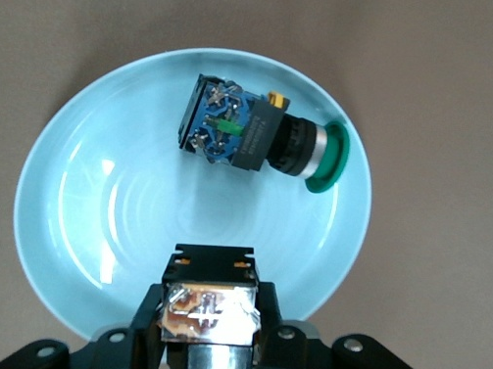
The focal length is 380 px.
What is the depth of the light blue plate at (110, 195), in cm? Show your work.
Real span ≈ 17.6 cm
Opposite edges: (15, 205), (368, 172)
Apparent span = √((368 − 15)² + (205 − 172)²) = 355 px
Depth = focal length × real span / apparent span = 380 × 17.6 / 355 = 18.8 cm
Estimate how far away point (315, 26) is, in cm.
18.9
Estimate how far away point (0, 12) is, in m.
0.16
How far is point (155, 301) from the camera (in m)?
0.14
